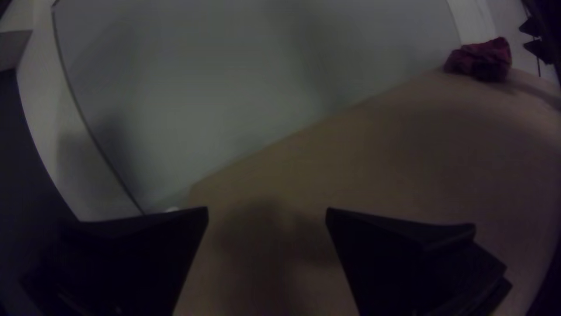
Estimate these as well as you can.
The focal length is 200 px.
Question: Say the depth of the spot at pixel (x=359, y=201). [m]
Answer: Estimated at 0.222 m.

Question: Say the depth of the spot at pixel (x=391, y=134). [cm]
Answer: The spot at pixel (x=391, y=134) sits about 29.7 cm away.

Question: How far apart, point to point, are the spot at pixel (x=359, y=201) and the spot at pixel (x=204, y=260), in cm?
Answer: roughly 21.9 cm

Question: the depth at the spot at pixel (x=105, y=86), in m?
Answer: Depth: 0.538 m.

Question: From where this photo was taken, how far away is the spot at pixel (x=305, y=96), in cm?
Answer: I'd say 64.0 cm.

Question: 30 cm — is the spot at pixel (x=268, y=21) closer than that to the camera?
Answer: no

